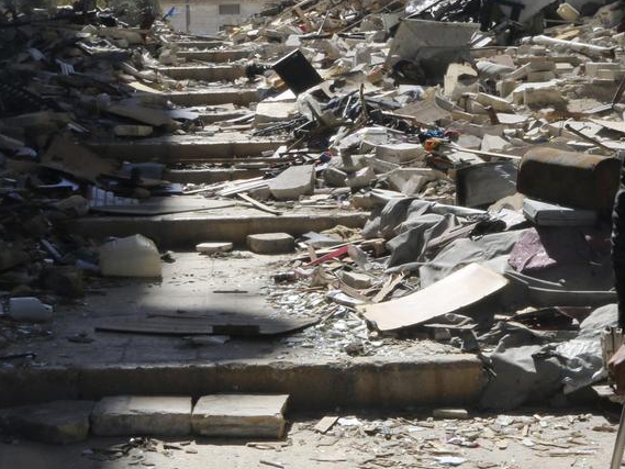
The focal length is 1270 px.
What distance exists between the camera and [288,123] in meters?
13.5

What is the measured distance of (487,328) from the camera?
6769mm

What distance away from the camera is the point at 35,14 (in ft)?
71.7

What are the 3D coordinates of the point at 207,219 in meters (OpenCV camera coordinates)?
(-0.80, -0.12, 9.68)

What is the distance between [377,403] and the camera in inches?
244

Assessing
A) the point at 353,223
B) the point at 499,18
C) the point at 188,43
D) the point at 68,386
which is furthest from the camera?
the point at 188,43

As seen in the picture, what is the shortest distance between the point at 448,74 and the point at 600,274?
24.6 feet

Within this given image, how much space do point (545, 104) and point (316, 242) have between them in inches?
151

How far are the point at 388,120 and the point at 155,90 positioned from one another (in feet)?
14.9

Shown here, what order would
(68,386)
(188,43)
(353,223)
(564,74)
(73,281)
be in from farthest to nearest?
1. (188,43)
2. (564,74)
3. (353,223)
4. (73,281)
5. (68,386)

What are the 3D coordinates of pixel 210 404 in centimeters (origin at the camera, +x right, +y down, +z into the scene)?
(-47, 79, 589)

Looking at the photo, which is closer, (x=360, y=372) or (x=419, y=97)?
(x=360, y=372)

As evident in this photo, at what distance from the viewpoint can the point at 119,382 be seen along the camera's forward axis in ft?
20.2

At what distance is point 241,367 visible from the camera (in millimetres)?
6203

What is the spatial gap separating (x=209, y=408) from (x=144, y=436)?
33cm

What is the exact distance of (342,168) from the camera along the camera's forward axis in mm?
11056

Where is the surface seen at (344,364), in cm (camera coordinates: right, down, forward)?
(16, 63, 621)

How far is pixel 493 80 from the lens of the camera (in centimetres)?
1342

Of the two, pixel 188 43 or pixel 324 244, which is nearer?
pixel 324 244

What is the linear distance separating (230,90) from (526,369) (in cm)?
1053

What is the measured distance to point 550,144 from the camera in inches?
400

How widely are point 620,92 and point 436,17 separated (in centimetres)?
760

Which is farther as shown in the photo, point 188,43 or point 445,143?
point 188,43
